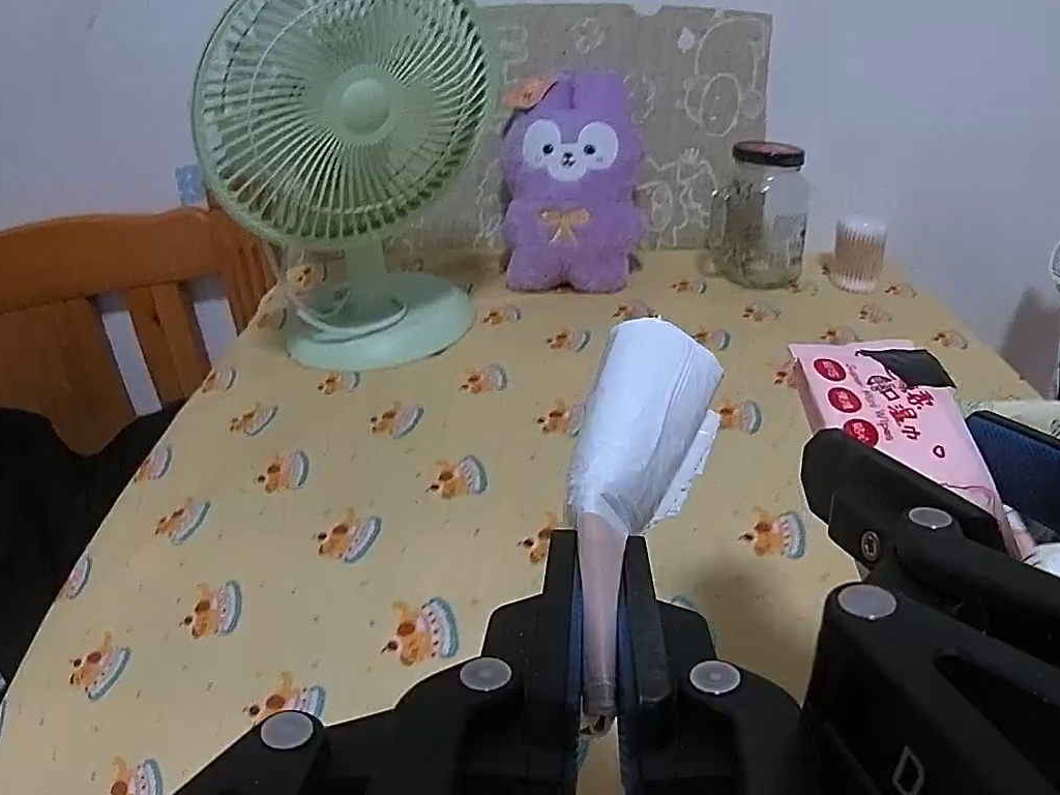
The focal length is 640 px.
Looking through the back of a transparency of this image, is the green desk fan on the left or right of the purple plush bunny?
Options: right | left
right
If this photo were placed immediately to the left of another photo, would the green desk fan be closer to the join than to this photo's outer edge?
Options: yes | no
no
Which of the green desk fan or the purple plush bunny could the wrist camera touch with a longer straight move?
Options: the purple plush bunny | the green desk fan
the purple plush bunny
